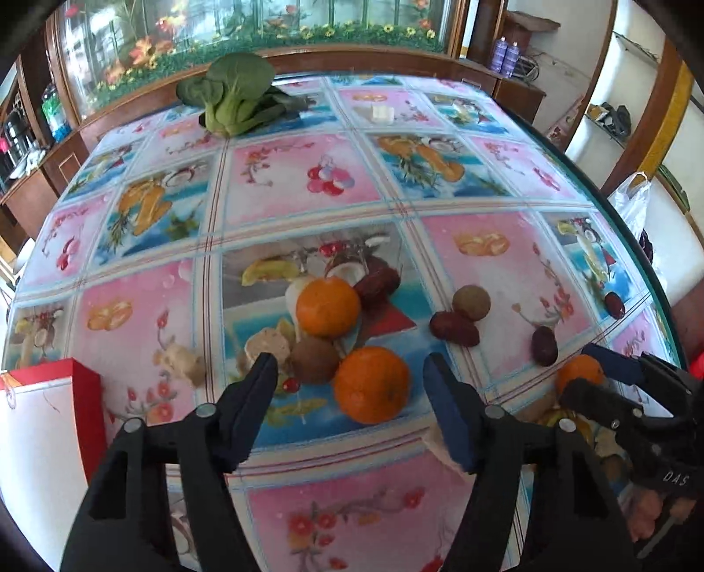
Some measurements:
Question: I'd like the distance from the camera to point (304, 143). (Unit: inches) Tell me briefly.
Answer: Looks like 9.7 inches.

Question: Point (467, 418) is less than 4 inches from camera, true? Reply YES or NO.
Answer: YES

Question: I'd like the distance from the camera to point (344, 209). (Unit: inches) Tell me briefly.
Answer: About 7.7 inches.

Question: Order point (407, 440) and point (352, 159) by distance to the camera: which is closest? Tell me briefly.
Answer: Point (407, 440) is in front.

